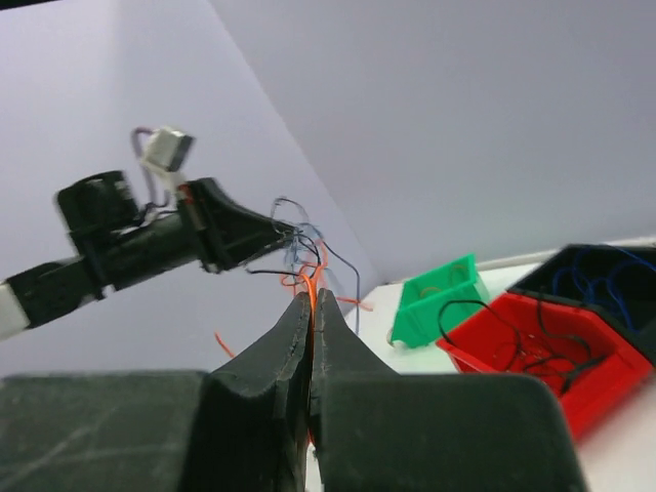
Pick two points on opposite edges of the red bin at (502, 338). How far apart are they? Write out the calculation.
Real size ≈ 17.8 cm
Edges: (478, 313), (622, 397)
Size in the image = √((622 - 478)² + (397 - 313)²) = 167 px
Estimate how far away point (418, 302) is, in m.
0.655
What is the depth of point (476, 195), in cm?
79.3
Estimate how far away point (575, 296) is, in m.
0.516
